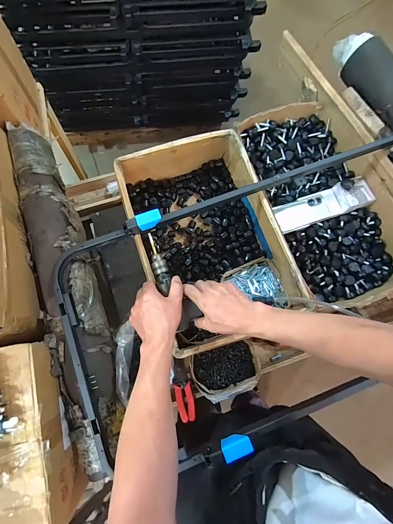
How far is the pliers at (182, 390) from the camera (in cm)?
75.1
